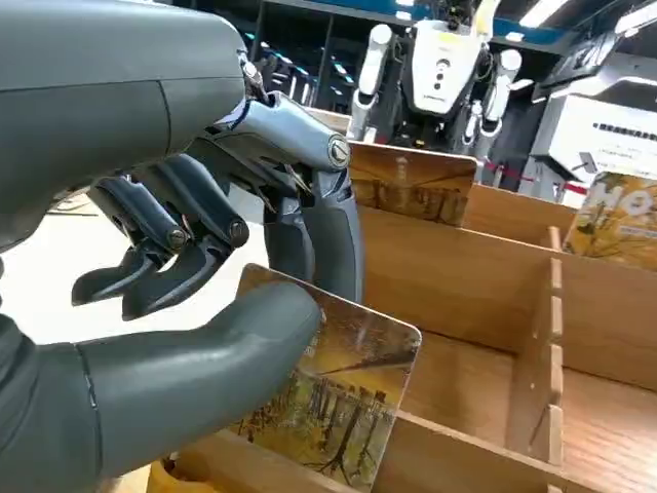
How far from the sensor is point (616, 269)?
17.9cm

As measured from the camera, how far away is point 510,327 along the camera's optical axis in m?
0.194

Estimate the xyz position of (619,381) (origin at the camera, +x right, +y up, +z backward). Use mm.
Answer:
(121, -56, -191)

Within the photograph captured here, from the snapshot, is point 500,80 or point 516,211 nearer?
point 516,211

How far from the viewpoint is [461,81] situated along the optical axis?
6.250 ft

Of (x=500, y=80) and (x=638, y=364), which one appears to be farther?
(x=500, y=80)

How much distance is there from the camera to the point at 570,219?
7.79 inches

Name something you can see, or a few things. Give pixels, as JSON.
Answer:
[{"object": "card", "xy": [342, 394]}]

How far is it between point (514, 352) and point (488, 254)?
0.048m

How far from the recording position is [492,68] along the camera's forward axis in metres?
2.016

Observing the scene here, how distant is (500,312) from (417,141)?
199.8 centimetres

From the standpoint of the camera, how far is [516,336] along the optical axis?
195 millimetres

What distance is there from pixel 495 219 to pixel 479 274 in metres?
0.033

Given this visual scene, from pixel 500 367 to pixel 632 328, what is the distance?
0.173ft

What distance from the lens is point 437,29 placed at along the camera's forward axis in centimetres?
188.2

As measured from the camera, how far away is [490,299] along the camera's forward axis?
7.54 inches

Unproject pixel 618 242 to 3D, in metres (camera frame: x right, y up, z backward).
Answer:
(0.113, 0.001, -0.179)
